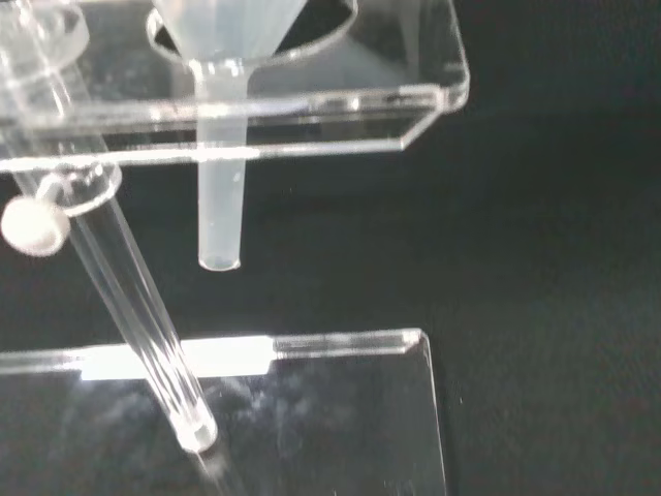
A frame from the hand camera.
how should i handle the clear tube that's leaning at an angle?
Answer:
grip it gently around its sides and lift it slowly along its tilt so it doesn't knock against the stand.
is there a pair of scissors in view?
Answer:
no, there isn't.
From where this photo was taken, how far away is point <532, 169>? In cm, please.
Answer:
37.6
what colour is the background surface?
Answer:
it's black.
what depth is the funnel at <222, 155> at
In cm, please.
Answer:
11.8
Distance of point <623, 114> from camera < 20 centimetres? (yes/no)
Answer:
no
